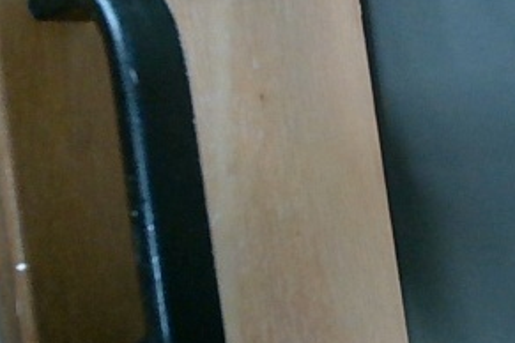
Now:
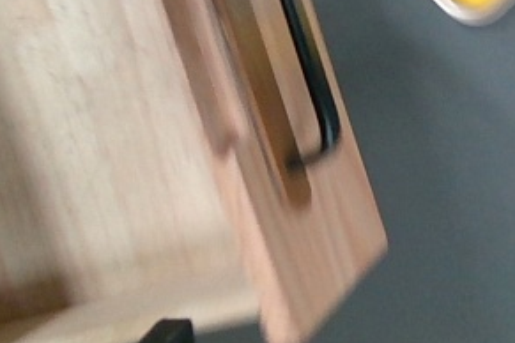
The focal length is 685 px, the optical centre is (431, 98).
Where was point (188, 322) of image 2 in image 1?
on the gripper
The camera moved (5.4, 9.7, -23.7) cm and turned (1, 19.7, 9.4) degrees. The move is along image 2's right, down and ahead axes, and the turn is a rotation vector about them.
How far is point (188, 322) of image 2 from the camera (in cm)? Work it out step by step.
In image 1: it moves with the camera, so can't triangulate
Depth ~ 14.0 cm
